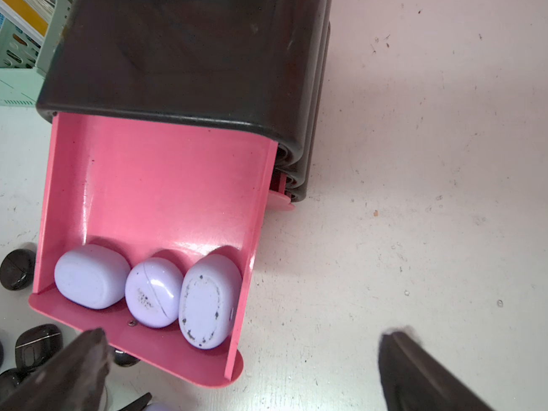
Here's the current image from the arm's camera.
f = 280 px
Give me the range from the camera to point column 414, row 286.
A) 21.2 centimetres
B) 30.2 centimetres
B)

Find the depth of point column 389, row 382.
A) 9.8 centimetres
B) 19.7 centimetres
A)

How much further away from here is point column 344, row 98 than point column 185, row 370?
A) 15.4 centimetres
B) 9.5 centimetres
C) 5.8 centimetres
A)

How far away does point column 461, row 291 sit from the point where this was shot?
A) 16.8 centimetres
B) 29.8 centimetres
B)

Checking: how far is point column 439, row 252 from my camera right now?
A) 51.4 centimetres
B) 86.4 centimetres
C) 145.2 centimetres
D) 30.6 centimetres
D)

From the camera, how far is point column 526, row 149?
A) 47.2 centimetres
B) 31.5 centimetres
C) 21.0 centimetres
B)

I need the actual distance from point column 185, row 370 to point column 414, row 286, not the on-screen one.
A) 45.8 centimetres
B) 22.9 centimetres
B)

